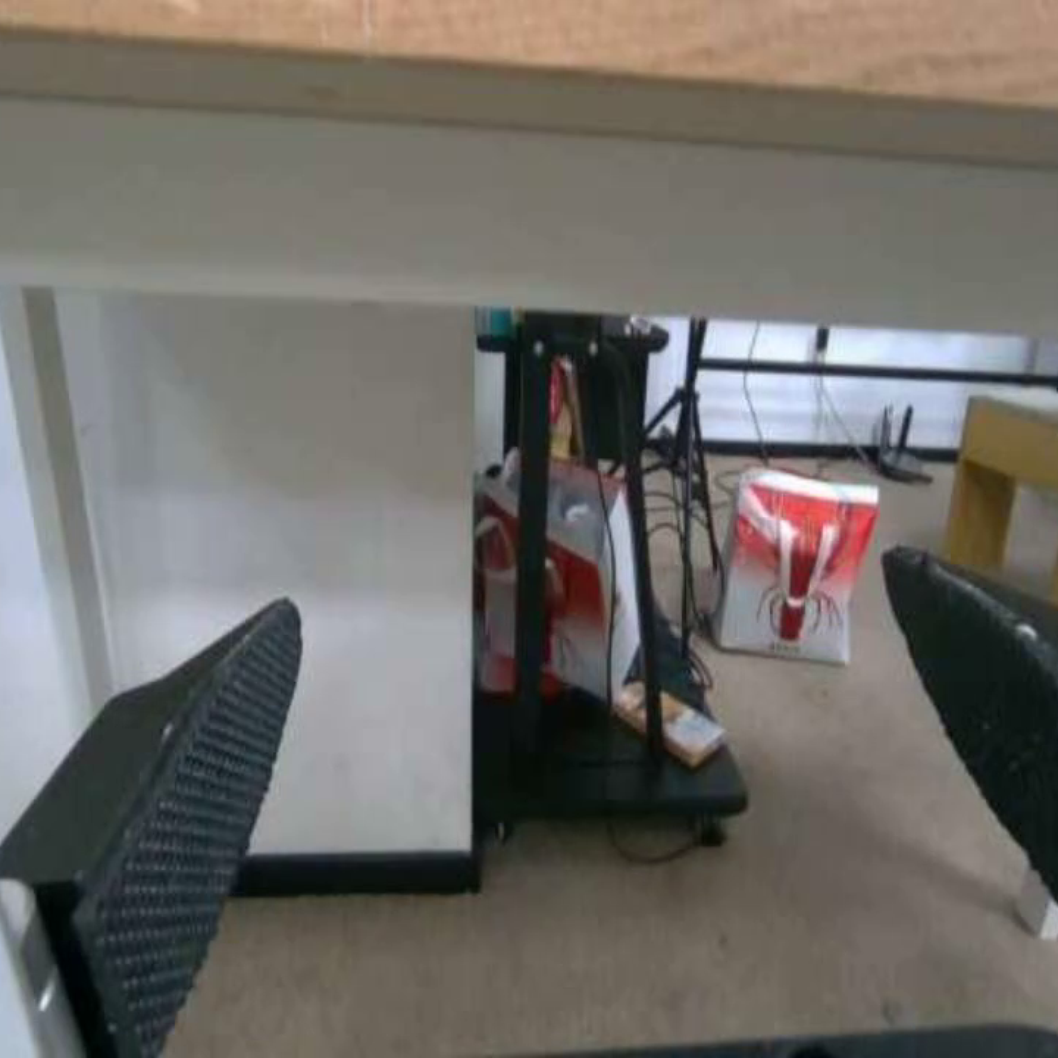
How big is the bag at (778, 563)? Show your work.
Actual span ≈ 27.5 cm
Edge pixels: (724, 554), (856, 576)
Apparent span = √((856 − 724)² + (576 − 554)²) = 134 px
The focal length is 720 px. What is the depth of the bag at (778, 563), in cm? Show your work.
Depth = focal length × actual span ÷ apparent span = 720 × 27.5 ÷ 134 = 147.8 cm
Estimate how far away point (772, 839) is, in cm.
111.7
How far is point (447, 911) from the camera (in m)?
0.961
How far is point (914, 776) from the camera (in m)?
1.264
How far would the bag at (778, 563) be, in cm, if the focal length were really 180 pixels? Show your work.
Depth = focal length × actual span ÷ apparent span = 180 × 27.5 ÷ 134 = 36.9 cm
